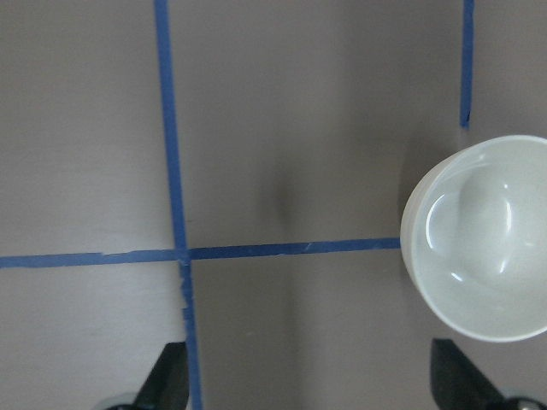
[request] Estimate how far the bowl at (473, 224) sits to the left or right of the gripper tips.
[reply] 6.3 in to the right.
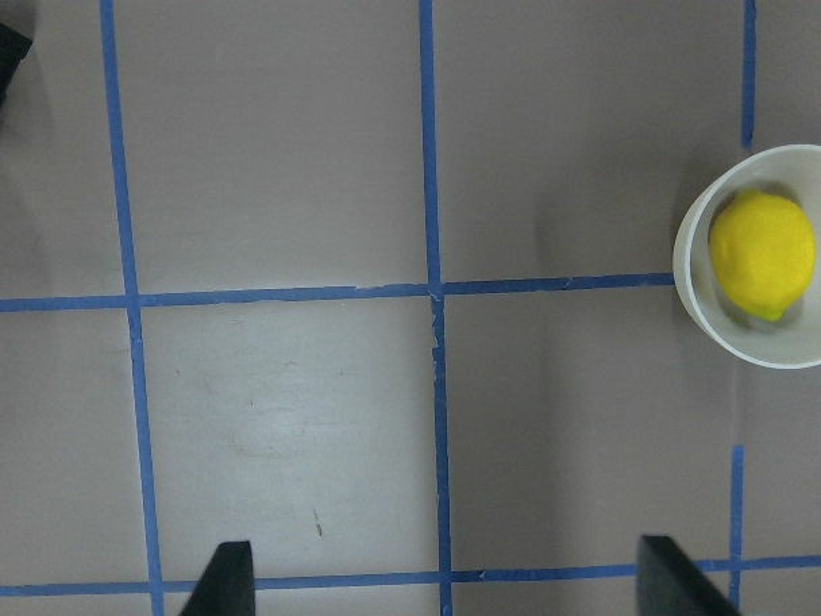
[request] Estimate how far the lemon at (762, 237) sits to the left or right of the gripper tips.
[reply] 9.5 in to the right.
